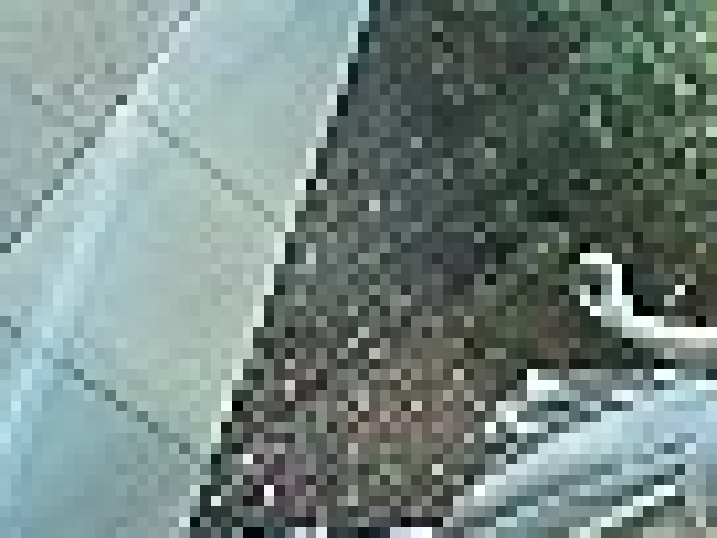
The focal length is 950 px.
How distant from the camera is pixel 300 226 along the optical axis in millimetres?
1923

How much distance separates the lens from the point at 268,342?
178.4cm

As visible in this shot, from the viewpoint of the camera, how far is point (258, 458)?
1.668 meters

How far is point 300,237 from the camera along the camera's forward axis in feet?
6.289

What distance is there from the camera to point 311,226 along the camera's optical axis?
6.386 ft

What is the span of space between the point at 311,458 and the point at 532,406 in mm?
669

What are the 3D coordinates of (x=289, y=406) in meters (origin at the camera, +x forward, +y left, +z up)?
(1.757, 0.122, -0.249)

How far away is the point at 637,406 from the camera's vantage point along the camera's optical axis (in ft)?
3.883

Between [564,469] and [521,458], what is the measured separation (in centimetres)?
8.6

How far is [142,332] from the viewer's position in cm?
154.7

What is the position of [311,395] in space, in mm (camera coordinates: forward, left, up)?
(1798, 86, -236)

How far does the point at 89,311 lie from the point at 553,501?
72.0cm

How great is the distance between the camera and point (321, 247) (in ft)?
6.371

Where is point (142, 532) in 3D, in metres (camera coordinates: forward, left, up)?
(1.460, 0.320, -0.393)

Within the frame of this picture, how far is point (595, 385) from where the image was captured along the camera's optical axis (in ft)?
3.763
